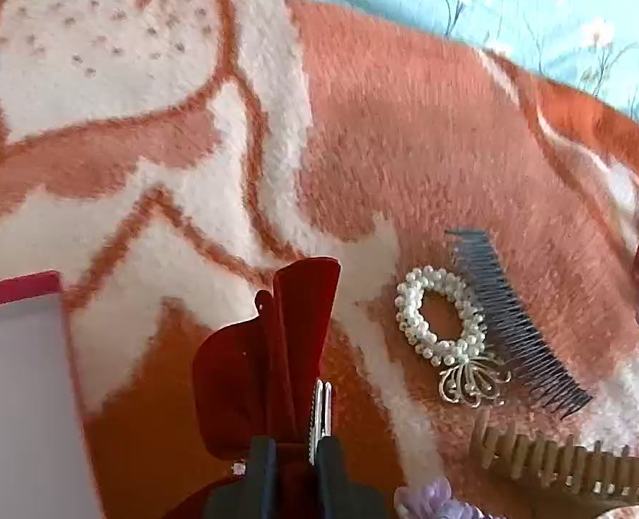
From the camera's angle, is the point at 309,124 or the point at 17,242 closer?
the point at 17,242

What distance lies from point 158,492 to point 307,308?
10.3cm

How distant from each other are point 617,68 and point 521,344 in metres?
0.51

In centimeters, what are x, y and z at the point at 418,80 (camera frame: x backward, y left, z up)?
(-38.5, -9.2, 16.8)

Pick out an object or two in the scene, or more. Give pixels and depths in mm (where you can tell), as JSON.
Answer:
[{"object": "tan wooden comb", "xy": [582, 472], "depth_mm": 159}, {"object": "pearl bracelet", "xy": [438, 317]}, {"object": "dark comb", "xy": [517, 325], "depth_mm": 250}]

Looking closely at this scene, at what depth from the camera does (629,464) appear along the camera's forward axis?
0.497 ft

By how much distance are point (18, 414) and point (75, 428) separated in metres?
0.03

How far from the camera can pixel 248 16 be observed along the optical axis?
0.32 m

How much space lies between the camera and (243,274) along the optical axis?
9.85 inches

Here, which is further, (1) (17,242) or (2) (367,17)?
(2) (367,17)

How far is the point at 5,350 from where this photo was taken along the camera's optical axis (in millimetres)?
166

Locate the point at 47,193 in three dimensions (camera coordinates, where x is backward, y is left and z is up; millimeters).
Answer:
(-230, 161, 46)

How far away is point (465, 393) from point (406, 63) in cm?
29.5

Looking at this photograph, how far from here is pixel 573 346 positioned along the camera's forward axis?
0.26 metres

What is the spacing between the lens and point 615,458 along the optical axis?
15.8 cm

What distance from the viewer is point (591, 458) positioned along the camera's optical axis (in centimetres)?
16.2

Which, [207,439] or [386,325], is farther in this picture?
[386,325]

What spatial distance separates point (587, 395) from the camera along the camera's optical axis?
0.21 meters
